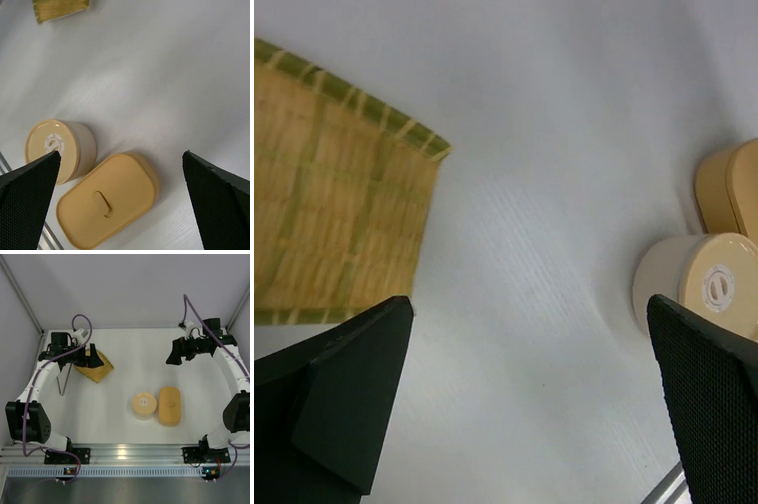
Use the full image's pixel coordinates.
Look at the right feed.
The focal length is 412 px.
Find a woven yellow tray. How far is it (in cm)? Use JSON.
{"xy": [287, 190], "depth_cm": 26.6}
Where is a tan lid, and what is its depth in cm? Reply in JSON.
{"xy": [705, 290], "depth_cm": 35.4}
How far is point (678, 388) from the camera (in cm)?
11.8
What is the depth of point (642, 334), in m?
0.41
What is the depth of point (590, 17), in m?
0.38
